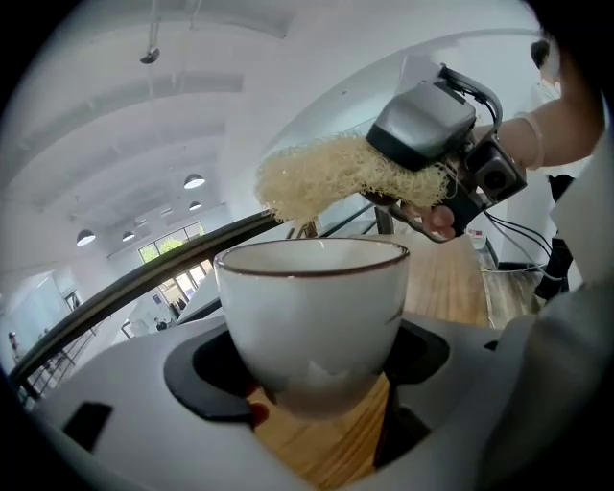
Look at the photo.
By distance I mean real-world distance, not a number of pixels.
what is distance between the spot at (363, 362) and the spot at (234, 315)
Approximately 6.2 cm
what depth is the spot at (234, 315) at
Approximately 5.6 cm
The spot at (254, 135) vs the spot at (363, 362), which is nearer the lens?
The spot at (363, 362)
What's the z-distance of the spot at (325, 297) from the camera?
Approximately 4.5 cm
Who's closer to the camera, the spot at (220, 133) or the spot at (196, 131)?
The spot at (196, 131)
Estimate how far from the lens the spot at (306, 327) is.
Approximately 4.6 cm
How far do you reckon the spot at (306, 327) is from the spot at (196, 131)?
Approximately 445.4 cm
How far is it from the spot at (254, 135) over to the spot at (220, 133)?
Approximately 142.6 cm
